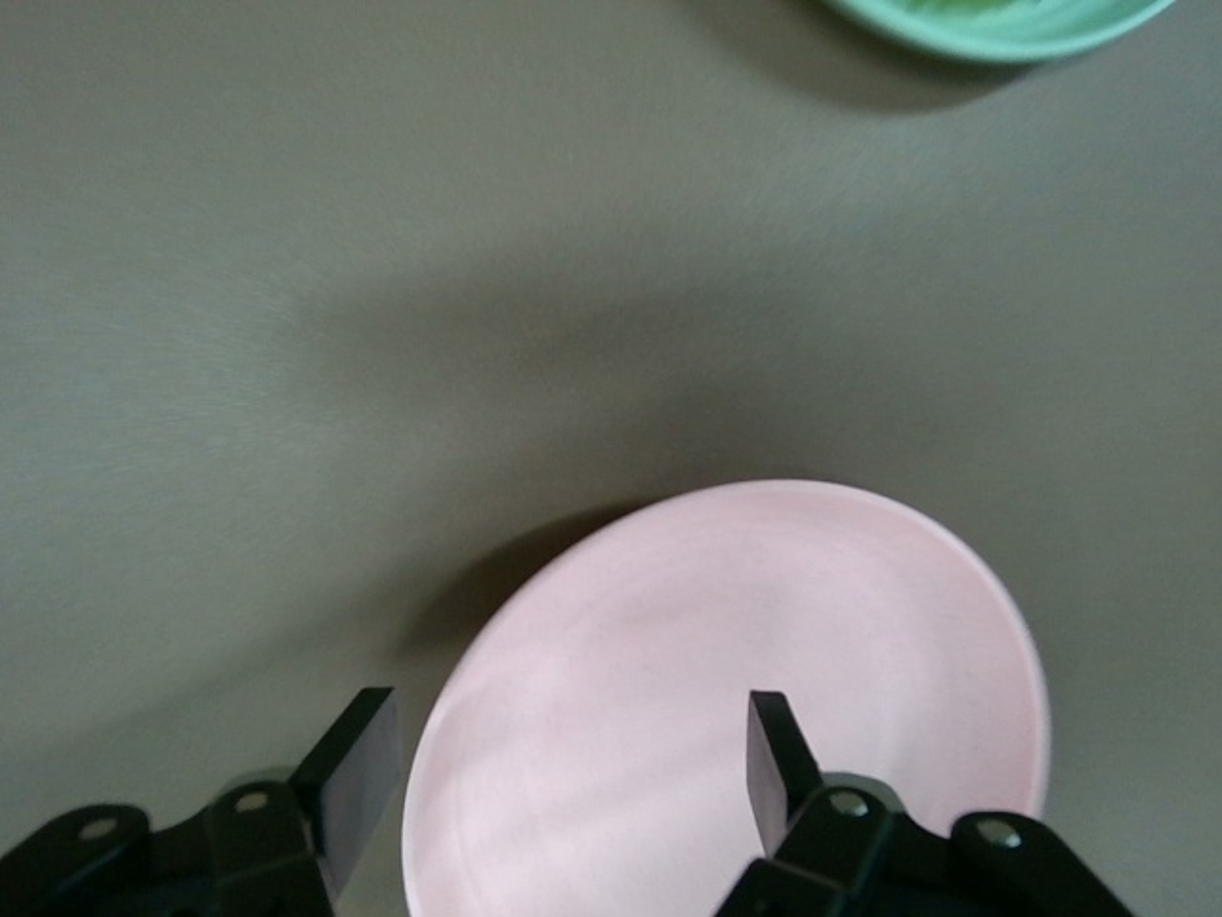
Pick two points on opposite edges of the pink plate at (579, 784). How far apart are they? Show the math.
Real size: about 18.8 cm
Edge pixels: (407, 795), (1014, 606)
Size in the image = sqrt((1014 - 407)^2 + (795 - 606)^2) = 636 px
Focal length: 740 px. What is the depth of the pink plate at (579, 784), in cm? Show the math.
Depth = focal length * real size / size in the image = 740 * 18.8 / 636 = 21.9 cm
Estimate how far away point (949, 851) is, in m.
0.103
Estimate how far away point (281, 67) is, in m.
0.194
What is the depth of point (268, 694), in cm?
21.5
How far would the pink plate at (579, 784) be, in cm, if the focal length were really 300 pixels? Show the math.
Depth = focal length * real size / size in the image = 300 * 18.8 / 636 = 8.9 cm
